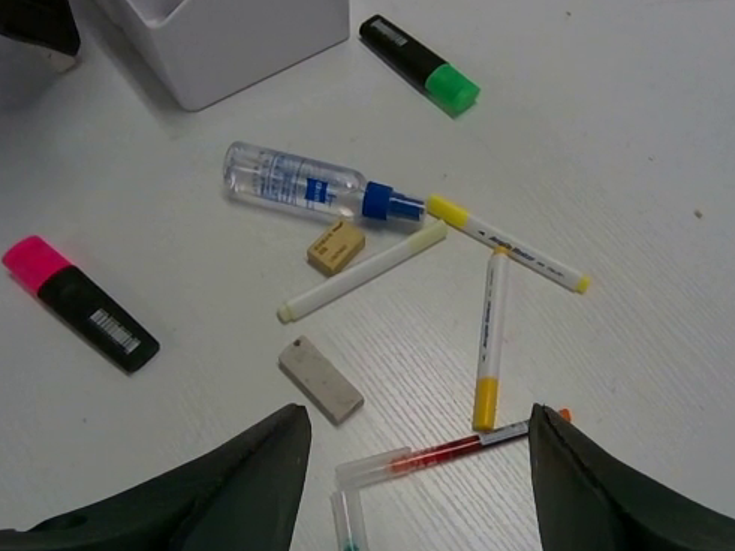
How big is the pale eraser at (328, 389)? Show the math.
Physical size ≈ 5.4 cm
Edges: (286, 348), (351, 412)
Size in pixels = √((351 - 286)² + (412 - 348)²) = 91 px
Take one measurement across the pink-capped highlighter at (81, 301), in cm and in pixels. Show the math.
Physical size ≈ 2.7 cm
Edges: (65, 320), (96, 285)
Size in pixels = √((96 - 65)² + (320 - 285)²) = 47 px
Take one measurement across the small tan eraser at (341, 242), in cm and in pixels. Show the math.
Physical size ≈ 3.7 cm
Edges: (317, 267), (357, 227)
Size in pixels = √((357 - 317)² + (267 - 227)²) = 57 px
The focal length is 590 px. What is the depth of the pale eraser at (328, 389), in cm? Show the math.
Distance = focal length × physical size / size in pixels = 590 × 5.4 / 91 = 35.0 cm
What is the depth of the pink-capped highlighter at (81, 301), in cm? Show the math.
Distance = focal length × physical size / size in pixels = 590 × 2.7 / 47 = 33.9 cm
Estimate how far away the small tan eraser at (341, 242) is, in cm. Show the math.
Distance = focal length × physical size / size in pixels = 590 × 3.7 / 57 = 38.3 cm
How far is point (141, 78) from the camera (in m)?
0.416
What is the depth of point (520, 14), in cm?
47.9
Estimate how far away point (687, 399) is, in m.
0.374
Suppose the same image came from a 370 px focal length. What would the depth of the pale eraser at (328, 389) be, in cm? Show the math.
Distance = focal length × physical size / size in pixels = 370 × 5.4 / 91 = 22.0 cm
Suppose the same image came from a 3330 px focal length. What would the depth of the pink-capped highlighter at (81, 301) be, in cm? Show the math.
Distance = focal length × physical size / size in pixels = 3330 × 2.7 / 47 = 191.3 cm
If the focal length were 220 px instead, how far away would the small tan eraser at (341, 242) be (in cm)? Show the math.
Distance = focal length × physical size / size in pixels = 220 × 3.7 / 57 = 14.3 cm
